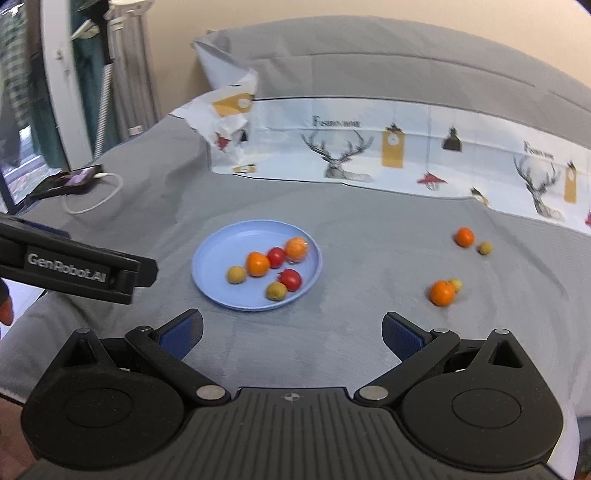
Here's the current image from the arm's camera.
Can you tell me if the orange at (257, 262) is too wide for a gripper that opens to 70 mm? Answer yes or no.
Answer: No
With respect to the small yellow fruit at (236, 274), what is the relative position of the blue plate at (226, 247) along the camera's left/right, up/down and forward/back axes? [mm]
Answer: Left: 31 mm, up: 39 mm, forward: 63 mm
